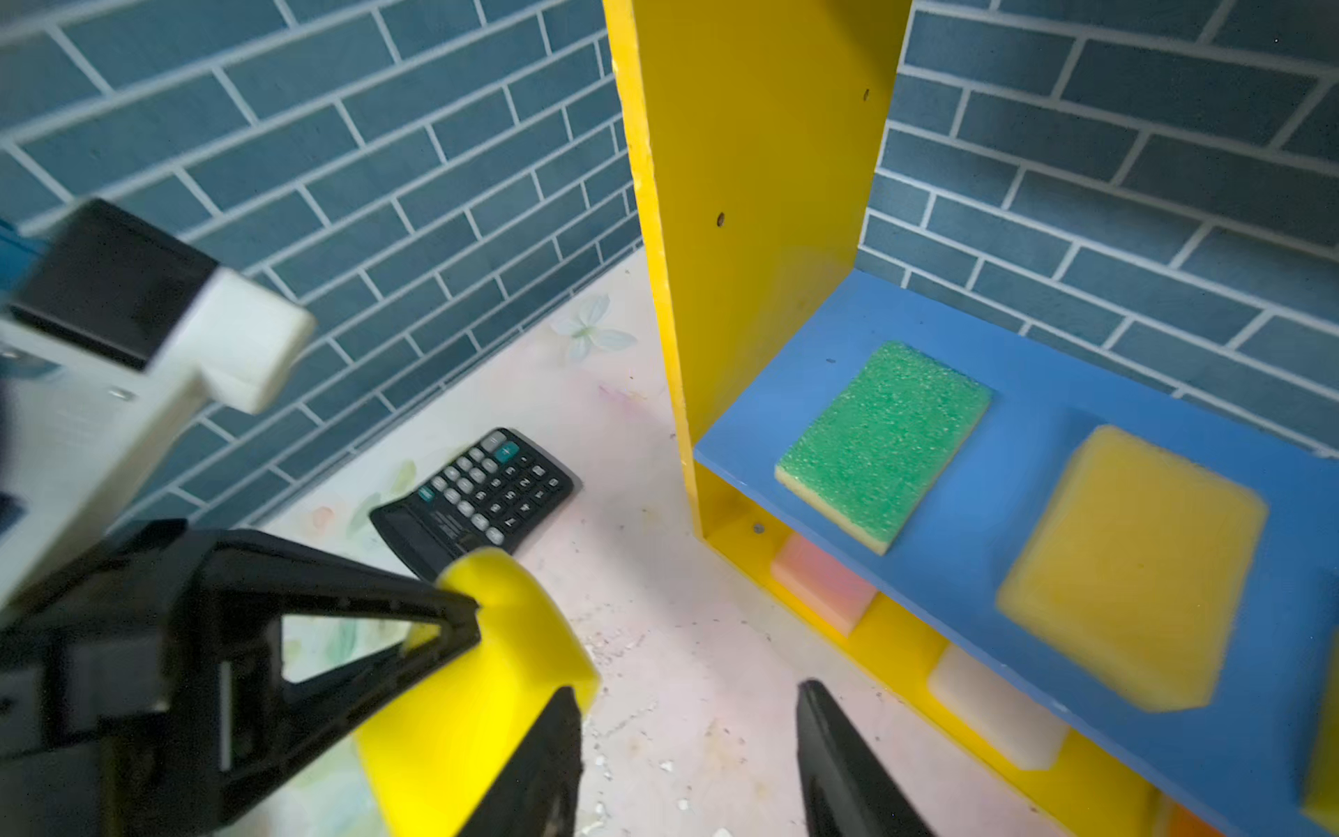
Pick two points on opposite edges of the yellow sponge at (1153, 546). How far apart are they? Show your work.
Actual span ≈ 11.4 cm
Edge pixels: (1090, 673), (1195, 465)
Span in the image = sqrt((1195 - 1090)^2 + (673 - 465)^2) = 233 px
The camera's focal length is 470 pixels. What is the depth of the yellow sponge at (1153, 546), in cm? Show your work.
Depth = focal length * actual span / span in the image = 470 * 11.4 / 233 = 23.0 cm
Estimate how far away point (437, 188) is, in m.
0.49
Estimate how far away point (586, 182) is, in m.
0.60
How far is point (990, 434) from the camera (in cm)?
28.4
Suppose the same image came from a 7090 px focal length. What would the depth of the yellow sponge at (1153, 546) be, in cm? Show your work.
Depth = focal length * actual span / span in the image = 7090 * 11.4 / 233 = 346.9 cm
